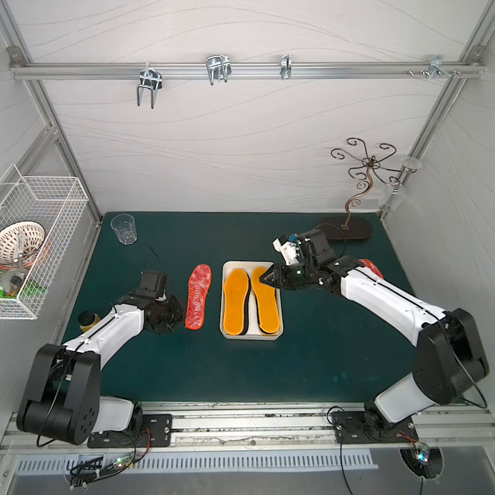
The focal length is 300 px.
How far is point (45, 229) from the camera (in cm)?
66.3
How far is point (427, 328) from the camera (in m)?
0.46
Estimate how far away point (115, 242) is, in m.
1.14
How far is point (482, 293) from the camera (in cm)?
79.4
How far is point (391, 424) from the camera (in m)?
0.64
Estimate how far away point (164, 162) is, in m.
1.08
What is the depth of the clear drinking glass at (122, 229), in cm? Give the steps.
Physical size: about 12.0 cm
Opposite edges: (121, 213), (124, 245)
Size in pixels = sqrt((124 - 121)^2 + (245 - 213)^2) = 32 px
Depth = focal length * physical size / size in pixels = 300 * 12.0 / 32 = 112.5 cm
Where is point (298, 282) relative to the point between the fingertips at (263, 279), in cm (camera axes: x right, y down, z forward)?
7.5, -0.4, -10.9
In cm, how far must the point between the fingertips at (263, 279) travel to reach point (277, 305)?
13.9
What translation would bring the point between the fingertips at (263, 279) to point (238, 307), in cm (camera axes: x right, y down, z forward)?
-6.9, 10.1, 9.4
